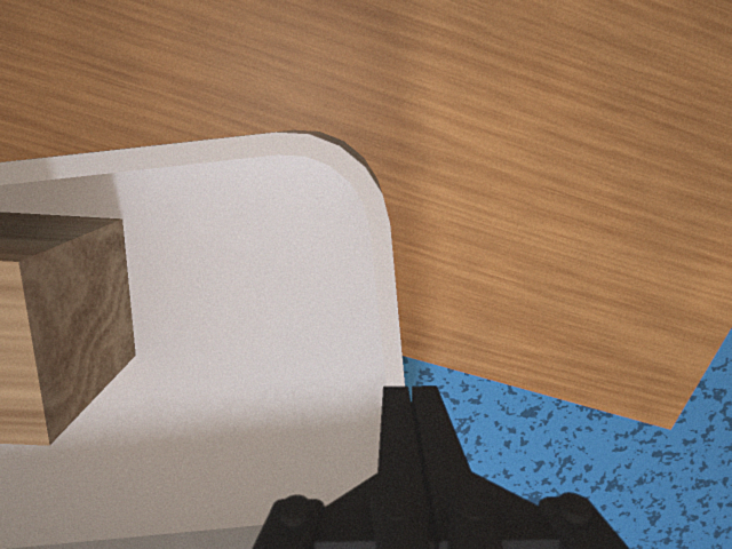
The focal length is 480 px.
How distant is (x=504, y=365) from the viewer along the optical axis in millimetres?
171

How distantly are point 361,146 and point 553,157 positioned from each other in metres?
0.060

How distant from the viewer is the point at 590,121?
0.478ft

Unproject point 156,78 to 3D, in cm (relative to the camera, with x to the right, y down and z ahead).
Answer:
(-6.2, -5.8, 14.0)

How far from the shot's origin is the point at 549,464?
185mm

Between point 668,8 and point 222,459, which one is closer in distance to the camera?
point 668,8

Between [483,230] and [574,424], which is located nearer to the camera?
[483,230]

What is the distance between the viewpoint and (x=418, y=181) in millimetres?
151

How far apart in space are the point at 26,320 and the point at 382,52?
0.116 metres

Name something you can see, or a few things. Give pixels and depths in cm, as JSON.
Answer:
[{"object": "block", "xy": [60, 320], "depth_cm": 12.0}, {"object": "tray", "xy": [217, 342], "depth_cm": 16.4}]

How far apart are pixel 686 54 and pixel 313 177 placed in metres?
0.116

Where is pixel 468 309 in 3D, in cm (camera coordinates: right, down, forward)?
(3.5, 1.2, 16.4)

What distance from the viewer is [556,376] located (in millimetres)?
173

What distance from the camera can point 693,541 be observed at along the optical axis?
19.8cm

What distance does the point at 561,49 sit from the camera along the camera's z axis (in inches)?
5.49

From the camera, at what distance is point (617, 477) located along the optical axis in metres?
0.188

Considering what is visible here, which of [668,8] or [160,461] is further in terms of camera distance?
[160,461]

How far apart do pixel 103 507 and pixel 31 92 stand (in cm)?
15.1
